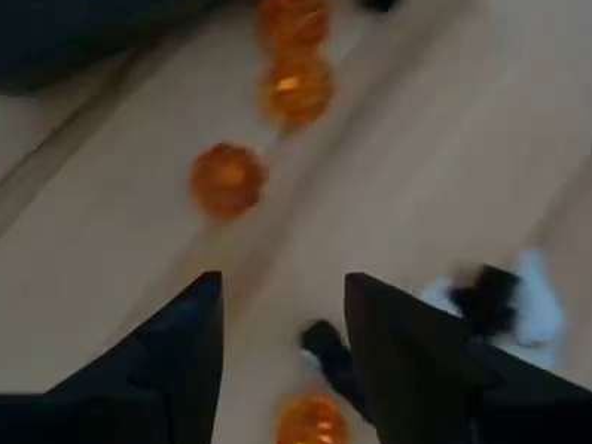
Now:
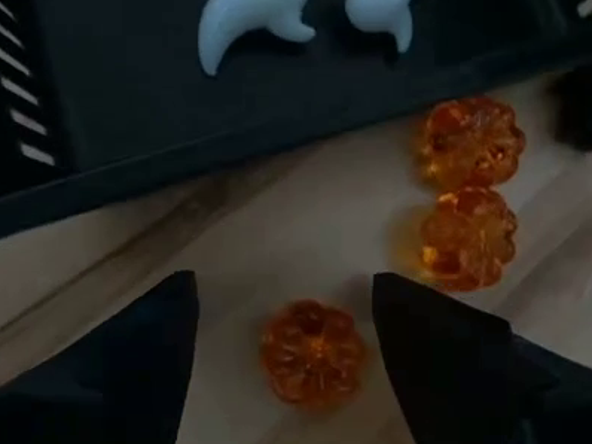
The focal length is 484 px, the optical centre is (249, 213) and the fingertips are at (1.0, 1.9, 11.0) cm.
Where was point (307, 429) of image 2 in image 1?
[219, 232]
